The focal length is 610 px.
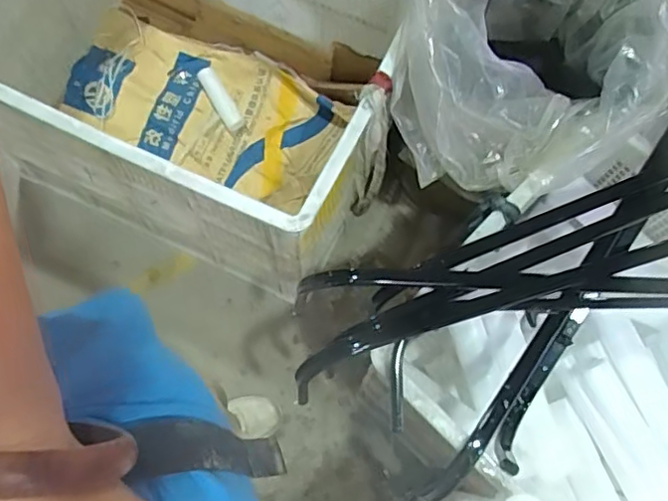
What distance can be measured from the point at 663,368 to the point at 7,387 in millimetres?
1038

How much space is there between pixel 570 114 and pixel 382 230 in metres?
0.591

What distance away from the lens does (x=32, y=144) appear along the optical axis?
120.1 cm

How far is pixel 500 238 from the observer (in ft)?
2.986

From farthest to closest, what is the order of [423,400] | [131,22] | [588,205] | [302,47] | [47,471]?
[131,22] → [302,47] → [588,205] → [423,400] → [47,471]

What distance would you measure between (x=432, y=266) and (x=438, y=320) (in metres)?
0.092

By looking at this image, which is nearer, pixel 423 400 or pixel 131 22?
pixel 423 400

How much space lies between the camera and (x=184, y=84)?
154.8 centimetres

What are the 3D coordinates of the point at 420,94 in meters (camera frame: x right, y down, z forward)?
(0.145, -0.259, 1.013)

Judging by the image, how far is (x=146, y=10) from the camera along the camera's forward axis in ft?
5.224

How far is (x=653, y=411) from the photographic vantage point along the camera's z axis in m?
0.934

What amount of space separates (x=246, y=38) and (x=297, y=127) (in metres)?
0.269

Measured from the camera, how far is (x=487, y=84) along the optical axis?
92.7cm

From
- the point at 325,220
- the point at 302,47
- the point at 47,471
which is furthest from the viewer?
the point at 302,47

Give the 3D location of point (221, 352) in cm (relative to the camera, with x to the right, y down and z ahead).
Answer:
(-24.1, 21.7, 129.8)

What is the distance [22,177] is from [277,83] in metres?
0.665

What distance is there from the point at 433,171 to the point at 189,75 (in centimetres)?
81.1

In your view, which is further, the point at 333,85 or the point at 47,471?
the point at 333,85

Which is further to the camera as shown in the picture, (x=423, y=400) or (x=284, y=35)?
(x=284, y=35)

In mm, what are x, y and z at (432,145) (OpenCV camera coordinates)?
(169, -179, 1040)

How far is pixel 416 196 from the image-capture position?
4.947 feet

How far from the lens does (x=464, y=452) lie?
2.654 ft

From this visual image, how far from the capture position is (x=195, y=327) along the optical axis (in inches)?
52.07
